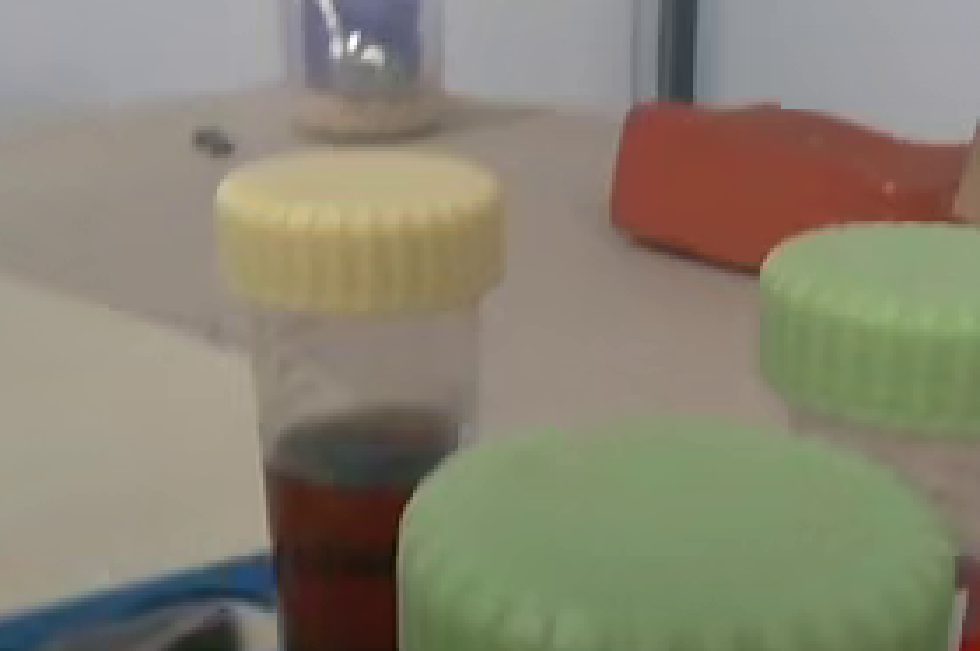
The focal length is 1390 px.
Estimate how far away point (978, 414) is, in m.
0.130
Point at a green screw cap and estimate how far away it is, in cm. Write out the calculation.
Position in the image: (677, 621)
Edges: (400, 628), (946, 628)
Apparent span = 946 - 400 = 546 px
Actual span ≈ 3.3 cm
Distance from the camera = focal length × actual span / apparent span = 1390 × 3.3 / 546 = 8.4 cm
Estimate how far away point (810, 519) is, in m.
0.087
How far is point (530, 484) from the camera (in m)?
0.092
